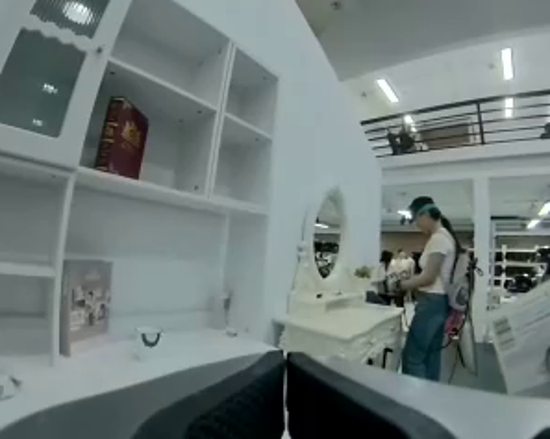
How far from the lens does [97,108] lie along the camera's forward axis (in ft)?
2.50

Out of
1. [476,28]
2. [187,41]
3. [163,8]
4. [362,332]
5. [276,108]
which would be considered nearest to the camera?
[163,8]

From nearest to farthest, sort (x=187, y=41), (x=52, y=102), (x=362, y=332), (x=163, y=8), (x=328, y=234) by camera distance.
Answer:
(x=52, y=102) < (x=163, y=8) < (x=187, y=41) < (x=362, y=332) < (x=328, y=234)

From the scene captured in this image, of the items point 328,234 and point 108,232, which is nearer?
point 108,232

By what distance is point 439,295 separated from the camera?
5.376ft

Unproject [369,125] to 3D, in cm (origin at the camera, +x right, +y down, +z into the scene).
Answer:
(195.7, -196.8, 545.5)

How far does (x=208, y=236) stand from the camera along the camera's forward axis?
4.014ft

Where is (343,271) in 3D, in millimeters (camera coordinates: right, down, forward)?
(523, 400, 2087)

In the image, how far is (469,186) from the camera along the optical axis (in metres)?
4.07

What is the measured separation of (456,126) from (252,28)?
4232 mm

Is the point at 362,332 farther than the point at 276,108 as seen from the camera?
Yes

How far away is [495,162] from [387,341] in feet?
11.99

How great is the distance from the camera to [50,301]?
58.1cm

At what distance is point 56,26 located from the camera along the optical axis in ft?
1.73

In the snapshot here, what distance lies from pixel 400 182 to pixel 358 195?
2693 millimetres

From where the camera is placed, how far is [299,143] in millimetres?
1724

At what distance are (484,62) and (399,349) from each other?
5990 millimetres

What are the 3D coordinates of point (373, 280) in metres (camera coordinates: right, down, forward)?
(0.802, 0.505, 2.192)

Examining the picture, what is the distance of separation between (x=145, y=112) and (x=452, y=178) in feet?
14.87

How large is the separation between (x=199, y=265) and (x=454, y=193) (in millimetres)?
4870

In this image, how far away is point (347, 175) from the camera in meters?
2.24

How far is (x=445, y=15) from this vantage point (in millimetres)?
3997

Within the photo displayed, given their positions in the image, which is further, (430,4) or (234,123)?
(430,4)
